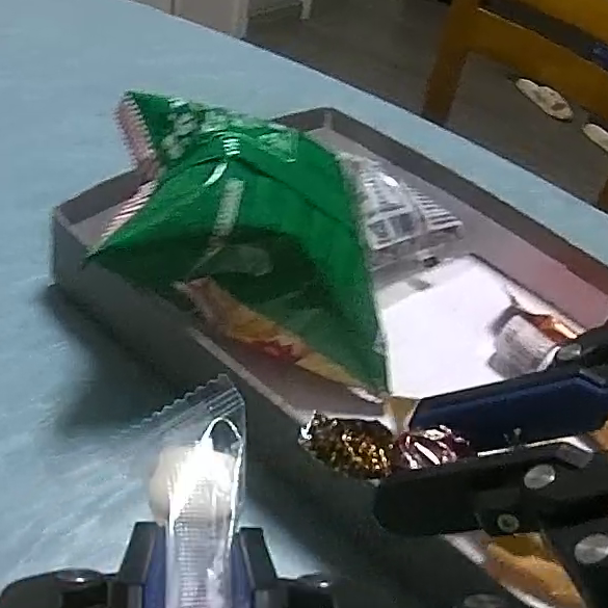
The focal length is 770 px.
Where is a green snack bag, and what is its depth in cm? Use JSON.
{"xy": [241, 216], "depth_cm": 26.1}
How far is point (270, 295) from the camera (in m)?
0.282
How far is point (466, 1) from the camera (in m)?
1.113
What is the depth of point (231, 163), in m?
0.267
